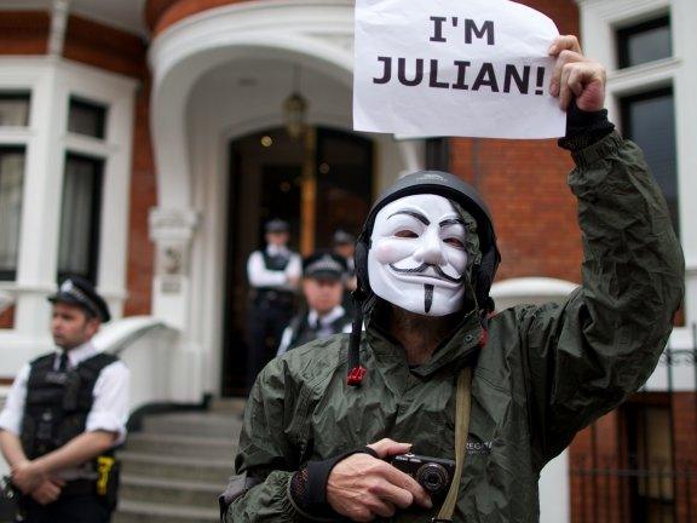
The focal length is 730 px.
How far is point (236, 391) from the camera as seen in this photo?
30.8 ft

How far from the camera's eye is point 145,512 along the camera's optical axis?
5837 millimetres

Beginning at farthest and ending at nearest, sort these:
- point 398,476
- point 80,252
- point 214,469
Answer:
point 80,252 → point 214,469 → point 398,476

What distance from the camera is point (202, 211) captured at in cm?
914

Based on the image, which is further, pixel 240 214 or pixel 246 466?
pixel 240 214

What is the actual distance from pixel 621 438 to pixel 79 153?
6.75 metres

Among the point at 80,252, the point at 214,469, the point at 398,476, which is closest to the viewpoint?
the point at 398,476

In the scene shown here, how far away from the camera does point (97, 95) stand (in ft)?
29.2

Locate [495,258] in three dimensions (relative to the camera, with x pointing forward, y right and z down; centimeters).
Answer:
(203, 40, -1)

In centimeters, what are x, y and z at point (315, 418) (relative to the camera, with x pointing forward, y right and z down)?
(181, -8, 39)

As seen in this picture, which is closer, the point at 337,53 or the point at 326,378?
the point at 326,378

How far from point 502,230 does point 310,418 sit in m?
5.59

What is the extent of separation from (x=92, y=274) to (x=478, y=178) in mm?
4906

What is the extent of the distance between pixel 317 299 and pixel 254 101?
5279mm

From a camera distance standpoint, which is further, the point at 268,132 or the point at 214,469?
the point at 268,132

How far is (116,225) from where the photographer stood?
9050mm

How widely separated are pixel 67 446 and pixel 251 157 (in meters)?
7.03

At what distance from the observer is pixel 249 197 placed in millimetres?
10128

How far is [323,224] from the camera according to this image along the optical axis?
9.81 meters

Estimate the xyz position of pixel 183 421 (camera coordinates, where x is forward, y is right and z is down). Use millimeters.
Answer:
(7461, -1697, 1648)

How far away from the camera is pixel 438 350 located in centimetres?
182

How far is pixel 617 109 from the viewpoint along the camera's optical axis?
722cm

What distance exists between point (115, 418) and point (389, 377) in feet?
7.54
